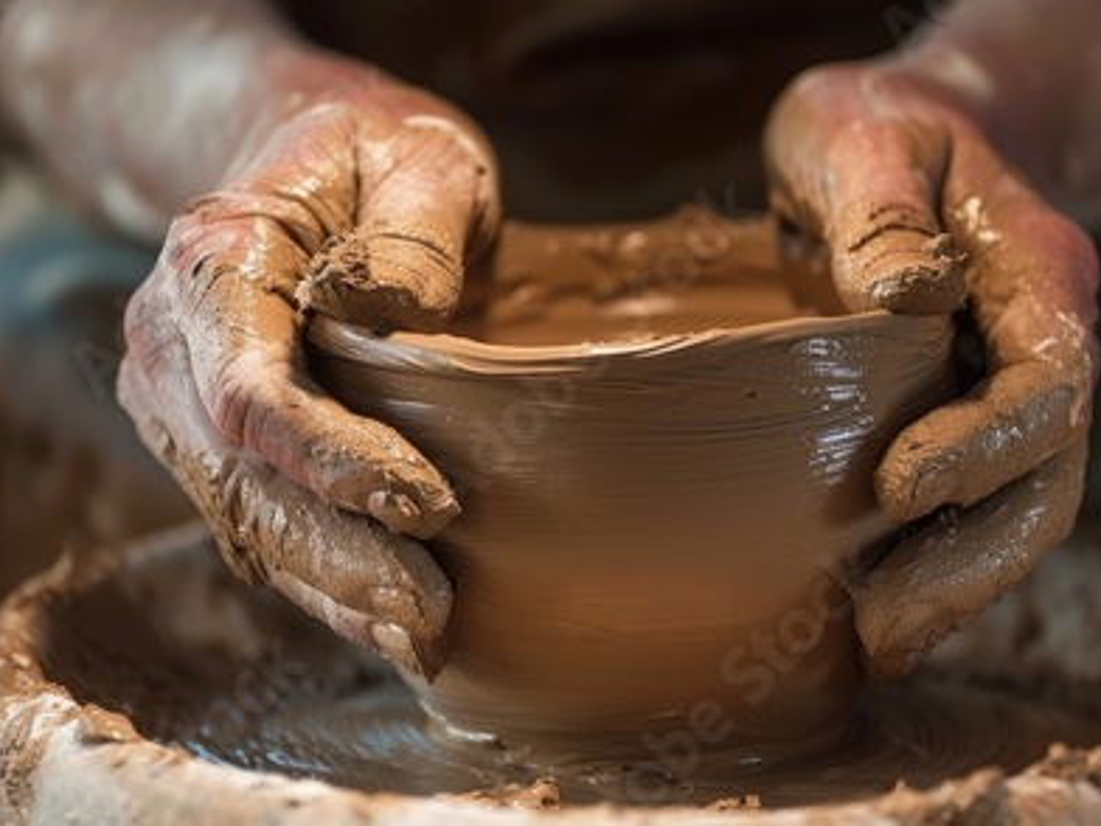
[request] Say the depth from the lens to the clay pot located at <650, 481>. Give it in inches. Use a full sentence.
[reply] Along the camera's viewing axis, the clay pot located at <650, 481> is 23.9 inches out.
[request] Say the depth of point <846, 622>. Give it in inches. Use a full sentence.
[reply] Along the camera's viewing axis, point <846, 622> is 25.3 inches out.
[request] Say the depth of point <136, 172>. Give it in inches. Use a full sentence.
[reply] Along the camera's viewing axis, point <136, 172> is 33.0 inches out.
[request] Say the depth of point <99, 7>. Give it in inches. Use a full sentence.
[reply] Along the camera's viewing axis, point <99, 7> is 33.9 inches out.
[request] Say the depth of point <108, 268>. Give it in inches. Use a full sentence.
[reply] Along the camera's viewing axis, point <108, 268> is 35.8 inches out.
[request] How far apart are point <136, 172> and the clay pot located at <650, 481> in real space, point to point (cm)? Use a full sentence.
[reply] The straight-line distance between point <136, 172> and the clay pot located at <650, 481> is 27.7 centimetres.
